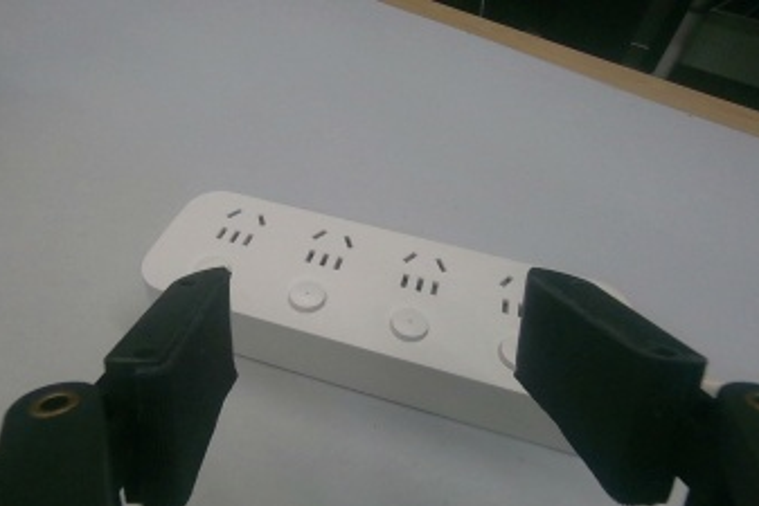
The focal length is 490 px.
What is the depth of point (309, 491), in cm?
17.6
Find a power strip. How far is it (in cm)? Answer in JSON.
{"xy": [379, 309], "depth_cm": 19.5}
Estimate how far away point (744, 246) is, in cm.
28.0
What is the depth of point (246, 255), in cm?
21.1
